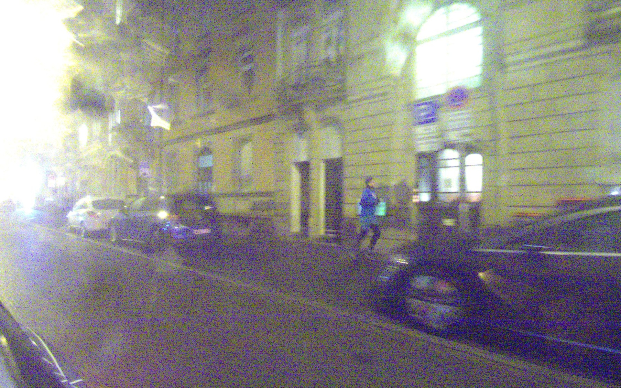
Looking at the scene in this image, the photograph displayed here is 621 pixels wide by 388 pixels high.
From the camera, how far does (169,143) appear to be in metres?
16.0

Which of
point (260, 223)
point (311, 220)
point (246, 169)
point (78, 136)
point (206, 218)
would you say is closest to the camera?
point (206, 218)

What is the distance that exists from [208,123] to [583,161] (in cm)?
1238

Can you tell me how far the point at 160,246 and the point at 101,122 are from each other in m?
20.6

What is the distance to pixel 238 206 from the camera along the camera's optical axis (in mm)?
12339

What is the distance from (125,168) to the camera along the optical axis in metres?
19.7

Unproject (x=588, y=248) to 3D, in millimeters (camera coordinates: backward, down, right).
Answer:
(-2667, 446, 2335)

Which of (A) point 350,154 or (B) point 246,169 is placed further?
(B) point 246,169

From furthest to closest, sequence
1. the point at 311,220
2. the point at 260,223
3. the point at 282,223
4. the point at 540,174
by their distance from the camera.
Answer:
1. the point at 260,223
2. the point at 282,223
3. the point at 311,220
4. the point at 540,174

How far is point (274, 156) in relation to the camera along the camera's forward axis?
11.0 m

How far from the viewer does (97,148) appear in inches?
945

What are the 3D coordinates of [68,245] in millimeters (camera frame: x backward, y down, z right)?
(-9992, 1596, -7358)

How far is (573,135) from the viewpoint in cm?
575

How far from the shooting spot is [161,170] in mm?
16741

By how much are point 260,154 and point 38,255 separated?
6.78 m

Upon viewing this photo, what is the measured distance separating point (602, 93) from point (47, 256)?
12310 millimetres

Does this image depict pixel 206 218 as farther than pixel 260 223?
No

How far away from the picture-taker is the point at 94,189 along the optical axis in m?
24.7

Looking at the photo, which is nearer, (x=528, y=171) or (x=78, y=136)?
(x=528, y=171)

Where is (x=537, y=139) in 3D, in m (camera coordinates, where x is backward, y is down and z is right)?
(-6.07, -0.97, 4.36)

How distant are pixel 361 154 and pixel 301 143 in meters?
2.57

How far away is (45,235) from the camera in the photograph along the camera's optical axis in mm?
13026

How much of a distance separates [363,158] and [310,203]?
7.16 ft
